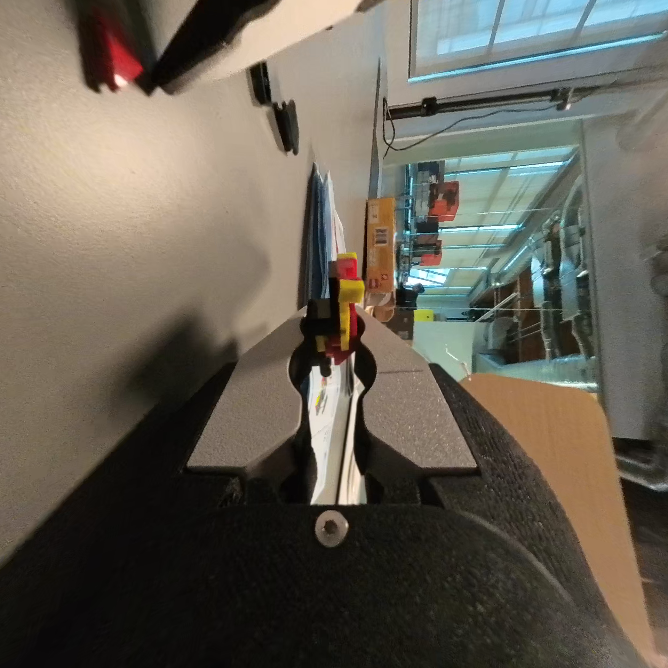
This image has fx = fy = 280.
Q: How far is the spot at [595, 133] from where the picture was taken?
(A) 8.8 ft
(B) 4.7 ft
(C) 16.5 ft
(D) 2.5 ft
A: A
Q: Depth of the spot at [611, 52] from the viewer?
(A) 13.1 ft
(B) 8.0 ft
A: B
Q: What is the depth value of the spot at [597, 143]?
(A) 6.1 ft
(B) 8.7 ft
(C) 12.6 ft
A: B
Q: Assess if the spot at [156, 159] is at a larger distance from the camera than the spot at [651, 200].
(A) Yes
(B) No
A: B
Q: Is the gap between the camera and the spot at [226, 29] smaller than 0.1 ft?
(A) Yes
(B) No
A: B
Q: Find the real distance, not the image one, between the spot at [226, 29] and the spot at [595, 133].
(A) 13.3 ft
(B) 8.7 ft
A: A
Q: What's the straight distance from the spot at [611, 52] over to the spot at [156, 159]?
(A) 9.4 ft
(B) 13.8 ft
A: B
